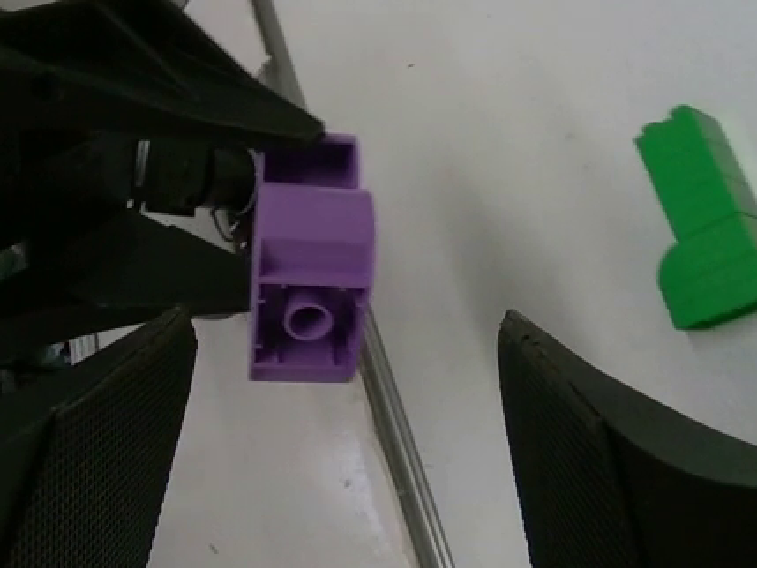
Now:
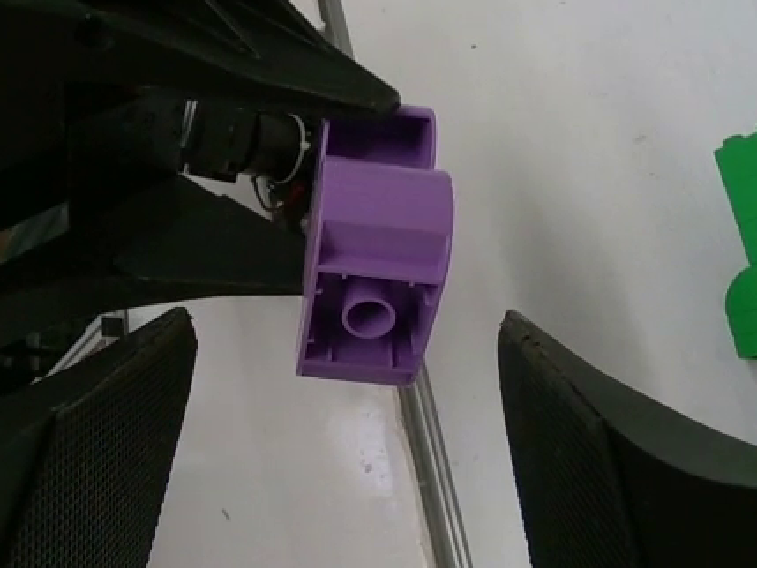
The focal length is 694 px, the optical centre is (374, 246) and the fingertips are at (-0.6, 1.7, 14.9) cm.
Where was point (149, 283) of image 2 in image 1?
[109, 309]
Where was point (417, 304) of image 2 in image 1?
[351, 307]
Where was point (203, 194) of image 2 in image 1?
[153, 226]
